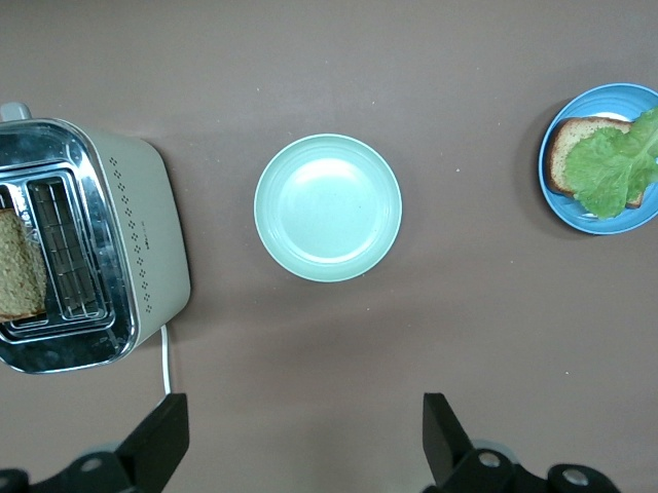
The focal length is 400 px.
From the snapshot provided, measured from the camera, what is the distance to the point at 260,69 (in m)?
0.53

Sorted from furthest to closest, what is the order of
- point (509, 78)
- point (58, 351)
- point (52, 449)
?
point (52, 449) → point (509, 78) → point (58, 351)

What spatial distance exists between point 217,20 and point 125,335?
41.2 centimetres

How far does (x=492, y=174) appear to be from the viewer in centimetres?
55.7

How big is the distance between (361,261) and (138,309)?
0.29 m

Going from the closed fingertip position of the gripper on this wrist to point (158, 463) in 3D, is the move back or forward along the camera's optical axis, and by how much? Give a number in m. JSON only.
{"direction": "back", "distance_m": 0.039}

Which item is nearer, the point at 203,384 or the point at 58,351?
the point at 58,351

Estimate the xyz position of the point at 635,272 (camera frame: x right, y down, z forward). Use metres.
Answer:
(0.447, 0.032, 0.581)

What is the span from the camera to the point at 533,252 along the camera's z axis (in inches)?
22.65

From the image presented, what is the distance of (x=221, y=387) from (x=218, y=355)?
0.05 m

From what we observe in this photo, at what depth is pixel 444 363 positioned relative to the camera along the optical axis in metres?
0.60

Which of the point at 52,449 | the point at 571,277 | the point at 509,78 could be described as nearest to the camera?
the point at 509,78

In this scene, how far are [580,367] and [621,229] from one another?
0.22 meters

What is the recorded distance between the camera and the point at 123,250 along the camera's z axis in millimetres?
395

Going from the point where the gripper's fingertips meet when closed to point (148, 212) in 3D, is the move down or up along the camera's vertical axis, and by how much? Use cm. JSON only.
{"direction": "up", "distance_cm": 10.7}

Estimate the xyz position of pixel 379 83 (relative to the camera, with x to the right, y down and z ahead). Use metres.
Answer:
(0.064, -0.226, 0.536)

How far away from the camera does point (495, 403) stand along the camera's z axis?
612mm

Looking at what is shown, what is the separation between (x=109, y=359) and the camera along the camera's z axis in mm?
408

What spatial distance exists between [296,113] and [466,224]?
0.28 meters

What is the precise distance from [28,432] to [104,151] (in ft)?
1.66

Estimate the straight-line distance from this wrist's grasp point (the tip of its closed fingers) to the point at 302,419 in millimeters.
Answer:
494

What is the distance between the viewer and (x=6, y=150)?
364 mm

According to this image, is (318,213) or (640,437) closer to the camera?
(318,213)

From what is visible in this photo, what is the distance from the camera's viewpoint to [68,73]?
530 millimetres

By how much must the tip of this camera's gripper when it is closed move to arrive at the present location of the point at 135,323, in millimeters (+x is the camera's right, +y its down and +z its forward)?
(-192, 12, 242)

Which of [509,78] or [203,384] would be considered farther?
[203,384]

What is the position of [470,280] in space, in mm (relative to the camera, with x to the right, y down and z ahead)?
(202, 44, 581)
